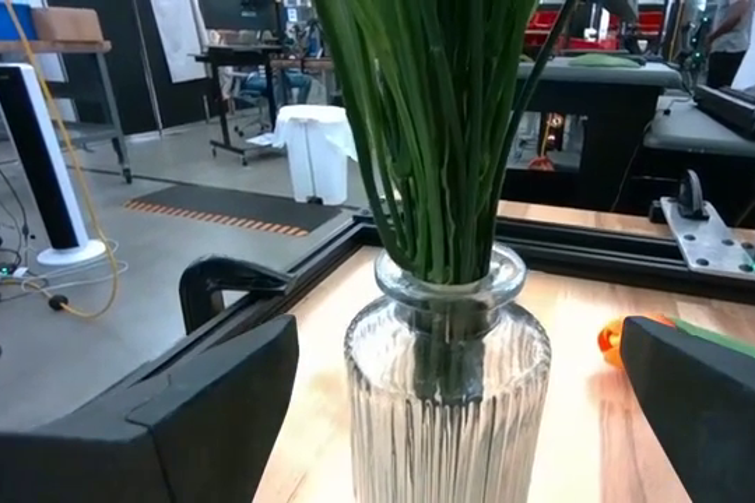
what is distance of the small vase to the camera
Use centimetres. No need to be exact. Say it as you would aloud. ten centimetres
